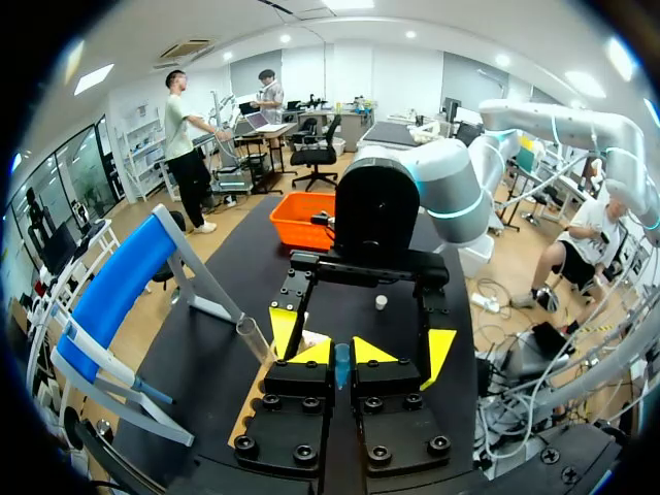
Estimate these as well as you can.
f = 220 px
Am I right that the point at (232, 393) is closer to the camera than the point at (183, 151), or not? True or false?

true

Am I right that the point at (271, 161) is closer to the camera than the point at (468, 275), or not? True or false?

false

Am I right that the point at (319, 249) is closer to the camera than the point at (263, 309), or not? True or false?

false

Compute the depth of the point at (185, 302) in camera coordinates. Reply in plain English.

The camera sees the point at (185, 302) at a depth of 0.434 m.

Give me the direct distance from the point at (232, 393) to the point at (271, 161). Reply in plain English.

The point at (232, 393) and the point at (271, 161) are 3.057 m apart.

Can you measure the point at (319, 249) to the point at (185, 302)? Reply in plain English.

The 3D distance between the point at (319, 249) and the point at (185, 302) comes to 0.382 m.

